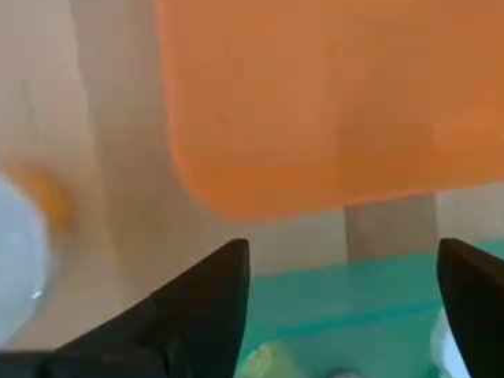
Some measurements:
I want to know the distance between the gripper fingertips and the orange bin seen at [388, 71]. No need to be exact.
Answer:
5 inches
